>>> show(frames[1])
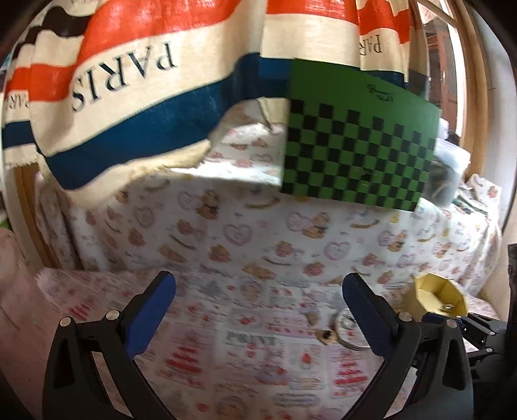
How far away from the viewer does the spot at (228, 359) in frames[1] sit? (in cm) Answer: Somewhere near 16.0 cm.
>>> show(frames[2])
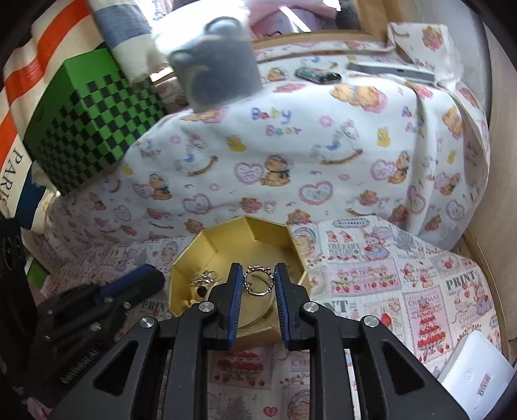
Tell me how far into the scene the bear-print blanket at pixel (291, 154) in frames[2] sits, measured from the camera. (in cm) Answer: Roughly 16.6 cm from the viewpoint.
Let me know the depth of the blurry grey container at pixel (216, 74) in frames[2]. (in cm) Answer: Estimated at 13.4 cm.
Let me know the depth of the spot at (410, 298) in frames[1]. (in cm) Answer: Looks like 20.9 cm.
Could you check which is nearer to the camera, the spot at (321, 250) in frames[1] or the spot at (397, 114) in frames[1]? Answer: The spot at (397, 114) in frames[1] sits closer.
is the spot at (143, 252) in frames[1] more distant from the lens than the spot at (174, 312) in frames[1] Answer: Yes.
